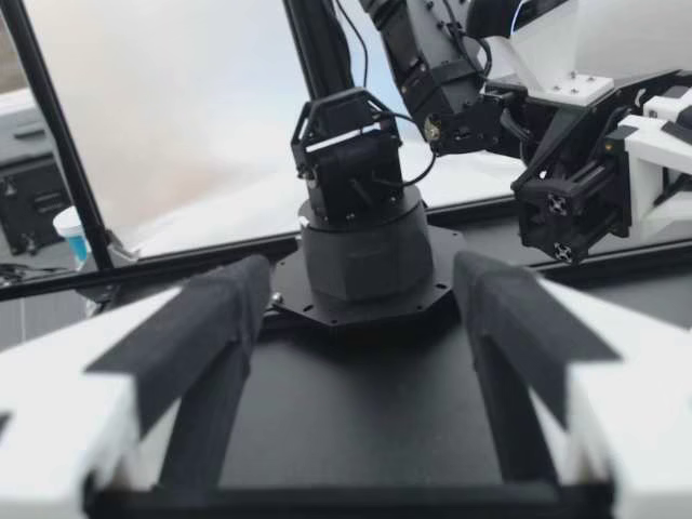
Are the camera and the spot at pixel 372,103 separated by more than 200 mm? Yes
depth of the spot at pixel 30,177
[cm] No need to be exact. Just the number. 308
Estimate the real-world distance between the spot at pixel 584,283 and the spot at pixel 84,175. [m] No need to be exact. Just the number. 0.56
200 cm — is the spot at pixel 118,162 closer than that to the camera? Yes
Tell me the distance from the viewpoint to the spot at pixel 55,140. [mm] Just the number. 760
